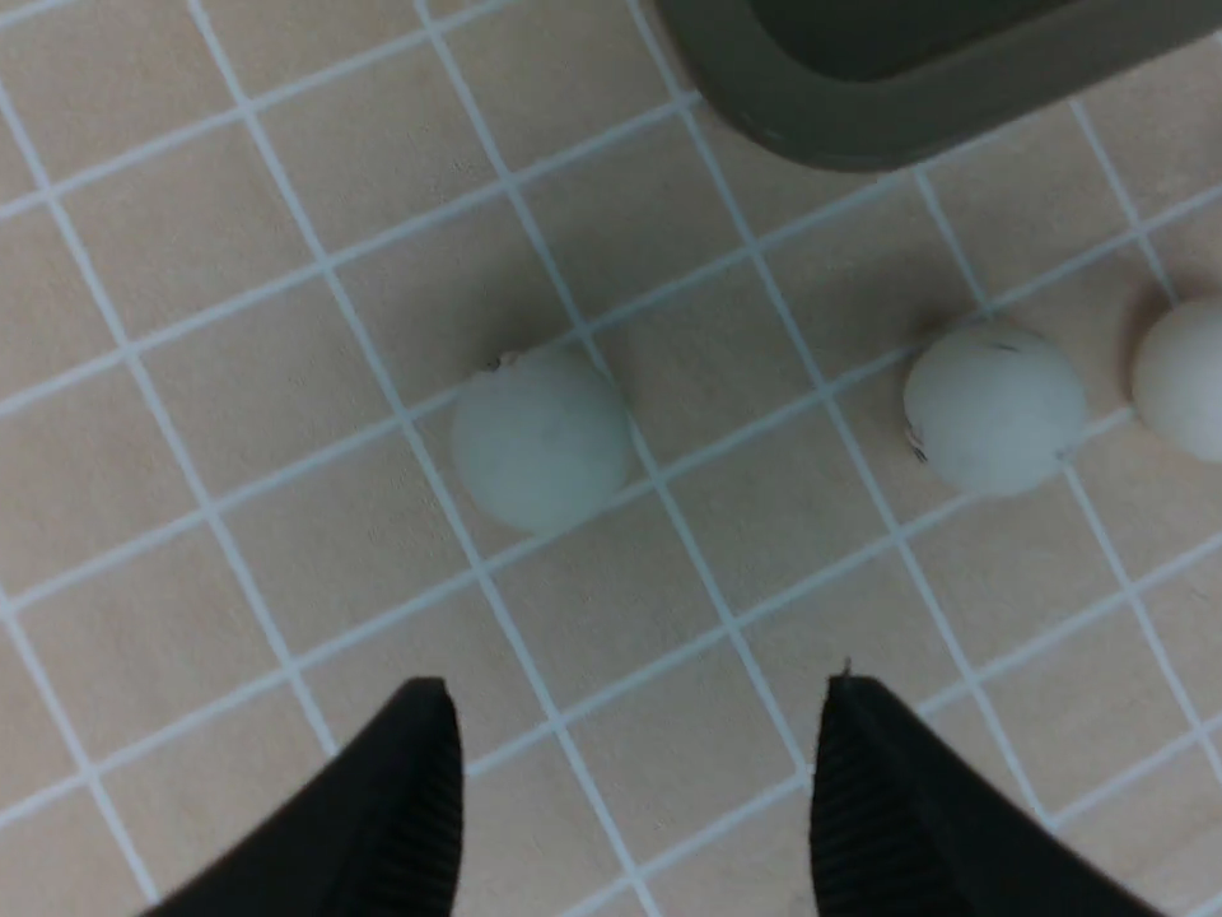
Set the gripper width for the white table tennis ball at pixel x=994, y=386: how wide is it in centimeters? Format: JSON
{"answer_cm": 3.9}
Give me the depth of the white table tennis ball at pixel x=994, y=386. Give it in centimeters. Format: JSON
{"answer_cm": 25.4}
